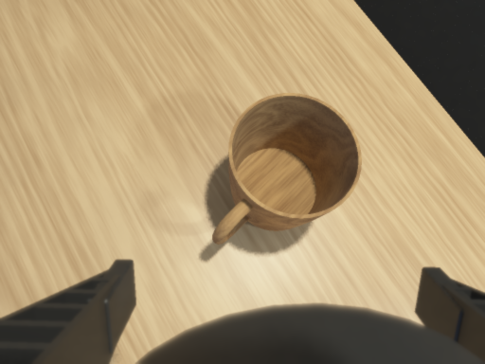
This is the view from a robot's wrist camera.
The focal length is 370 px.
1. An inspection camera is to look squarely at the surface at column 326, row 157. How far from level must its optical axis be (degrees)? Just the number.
6
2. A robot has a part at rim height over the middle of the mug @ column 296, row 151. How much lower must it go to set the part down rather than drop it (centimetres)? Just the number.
8.2
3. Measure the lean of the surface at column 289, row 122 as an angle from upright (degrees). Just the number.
5
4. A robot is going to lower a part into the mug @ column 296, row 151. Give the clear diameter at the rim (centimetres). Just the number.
9.3
